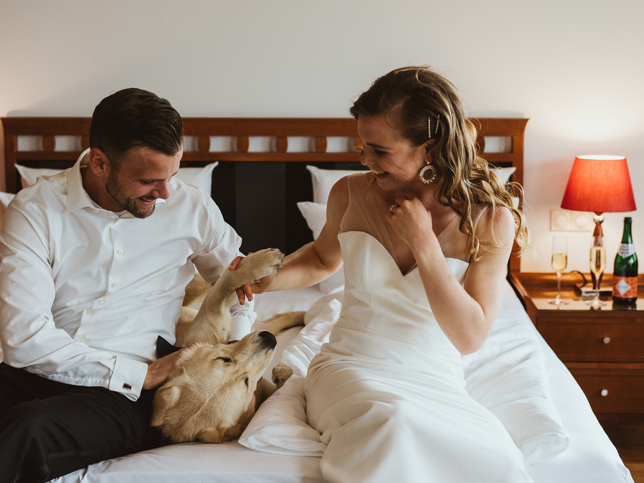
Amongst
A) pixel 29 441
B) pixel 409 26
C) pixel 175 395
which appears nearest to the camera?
pixel 29 441

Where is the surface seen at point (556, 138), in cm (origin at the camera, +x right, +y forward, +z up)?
(129, 305, 57)

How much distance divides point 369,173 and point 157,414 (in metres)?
0.89

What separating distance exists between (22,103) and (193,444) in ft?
8.22

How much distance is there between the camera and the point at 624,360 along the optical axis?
259cm

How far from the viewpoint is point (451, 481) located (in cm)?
112

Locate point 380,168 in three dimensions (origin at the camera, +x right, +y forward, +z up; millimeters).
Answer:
(148, 1386, 184)

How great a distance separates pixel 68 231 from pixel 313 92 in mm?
1863

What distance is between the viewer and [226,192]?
3.02 meters

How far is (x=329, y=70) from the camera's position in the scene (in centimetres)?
300

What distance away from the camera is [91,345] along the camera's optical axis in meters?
1.48

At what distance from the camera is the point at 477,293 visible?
138 cm

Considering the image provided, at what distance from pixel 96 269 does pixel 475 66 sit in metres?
2.33

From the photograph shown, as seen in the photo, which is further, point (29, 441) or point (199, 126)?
point (199, 126)

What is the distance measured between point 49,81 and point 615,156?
3108 mm

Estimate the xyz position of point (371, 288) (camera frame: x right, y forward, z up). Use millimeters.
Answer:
(133, 1463, -126)

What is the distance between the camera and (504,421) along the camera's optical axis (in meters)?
1.38

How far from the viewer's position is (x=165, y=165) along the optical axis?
138cm

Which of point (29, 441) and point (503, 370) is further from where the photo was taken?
point (503, 370)

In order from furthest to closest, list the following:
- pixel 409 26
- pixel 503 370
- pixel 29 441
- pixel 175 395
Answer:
pixel 409 26 → pixel 503 370 → pixel 175 395 → pixel 29 441

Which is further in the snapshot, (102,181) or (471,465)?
(102,181)

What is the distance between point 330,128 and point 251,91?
48 cm

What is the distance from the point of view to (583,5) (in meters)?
2.92
